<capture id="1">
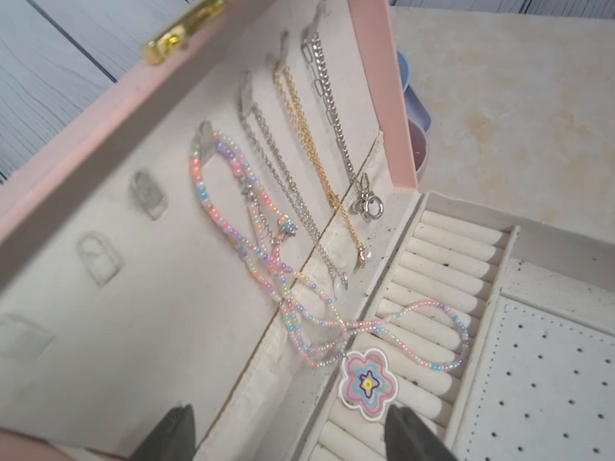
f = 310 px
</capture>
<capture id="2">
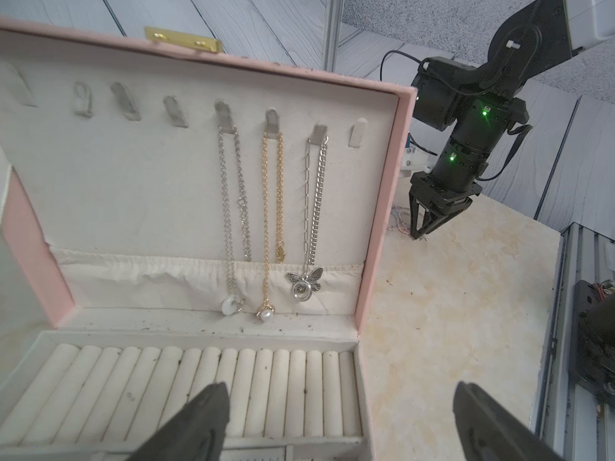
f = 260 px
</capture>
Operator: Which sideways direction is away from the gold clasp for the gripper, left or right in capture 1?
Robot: right
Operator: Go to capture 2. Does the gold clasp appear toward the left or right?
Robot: left
